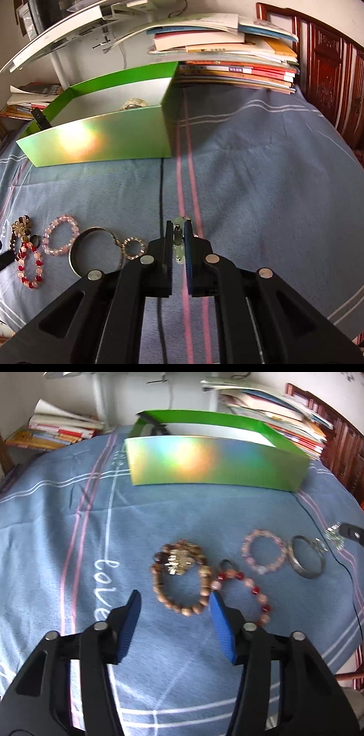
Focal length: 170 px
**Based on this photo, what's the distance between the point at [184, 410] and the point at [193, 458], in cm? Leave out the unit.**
20.0

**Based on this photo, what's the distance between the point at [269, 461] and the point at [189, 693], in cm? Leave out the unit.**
27.5

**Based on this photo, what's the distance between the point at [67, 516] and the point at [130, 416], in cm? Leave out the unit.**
47.0

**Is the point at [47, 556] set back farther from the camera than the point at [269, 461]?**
No

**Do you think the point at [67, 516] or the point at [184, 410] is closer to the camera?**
point at [67, 516]

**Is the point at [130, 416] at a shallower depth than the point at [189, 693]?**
No

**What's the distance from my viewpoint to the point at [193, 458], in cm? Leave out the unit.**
19.1

